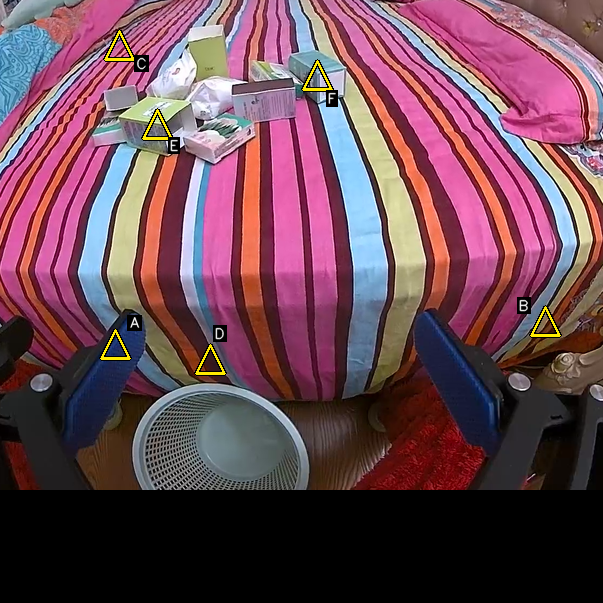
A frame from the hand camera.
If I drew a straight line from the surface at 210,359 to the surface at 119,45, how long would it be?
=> About 82.4 cm apart.
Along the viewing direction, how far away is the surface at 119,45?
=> Roughly 66.8 cm.
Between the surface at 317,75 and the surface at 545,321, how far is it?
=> 47.2 cm or so.
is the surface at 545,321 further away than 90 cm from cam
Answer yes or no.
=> no
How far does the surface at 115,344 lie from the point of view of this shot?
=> Roughly 8.6 cm.
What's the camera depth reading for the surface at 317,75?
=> Somewhere near 38.9 cm.
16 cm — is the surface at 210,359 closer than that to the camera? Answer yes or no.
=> no
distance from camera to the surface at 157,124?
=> About 32.7 cm from the camera.
